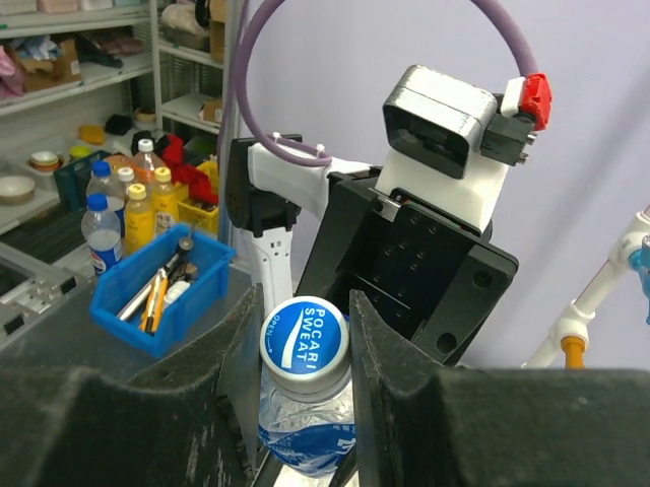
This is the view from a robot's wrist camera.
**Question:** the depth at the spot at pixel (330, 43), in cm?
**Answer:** 63.6 centimetres

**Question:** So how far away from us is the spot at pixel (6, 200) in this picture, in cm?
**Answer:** 194.0 centimetres

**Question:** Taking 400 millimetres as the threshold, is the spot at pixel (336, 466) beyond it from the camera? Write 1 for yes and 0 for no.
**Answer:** 0

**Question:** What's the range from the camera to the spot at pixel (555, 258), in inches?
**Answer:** 27.1 inches

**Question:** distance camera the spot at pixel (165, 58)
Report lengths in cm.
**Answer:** 238.5 centimetres

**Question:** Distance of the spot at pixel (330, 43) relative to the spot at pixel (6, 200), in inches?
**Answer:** 81.1 inches

